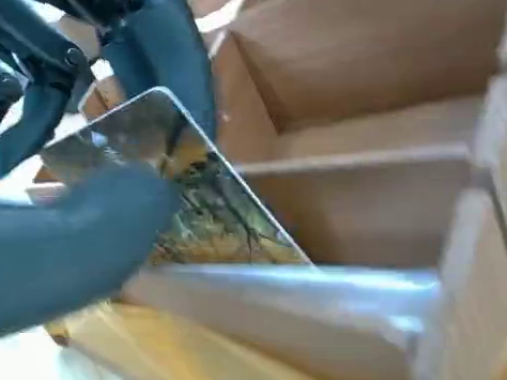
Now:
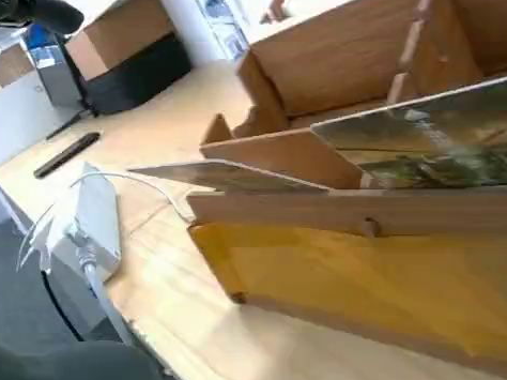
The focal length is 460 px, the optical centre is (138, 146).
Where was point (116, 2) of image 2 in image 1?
hidden
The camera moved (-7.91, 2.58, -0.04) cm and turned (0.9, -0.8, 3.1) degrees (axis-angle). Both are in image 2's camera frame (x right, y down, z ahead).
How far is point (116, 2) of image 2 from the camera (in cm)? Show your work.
Same point in image 1: hidden, so can't triangulate
Depth: about 100.9 cm
